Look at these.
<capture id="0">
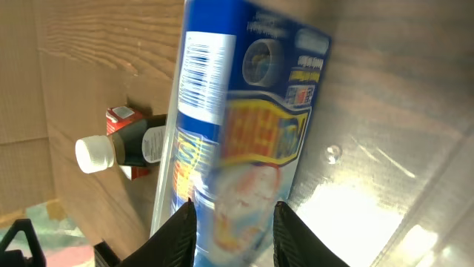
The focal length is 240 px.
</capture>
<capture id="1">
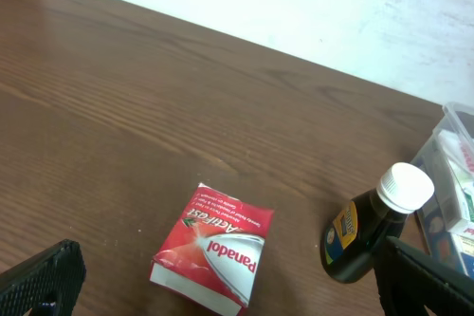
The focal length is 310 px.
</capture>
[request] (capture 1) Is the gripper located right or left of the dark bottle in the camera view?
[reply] left
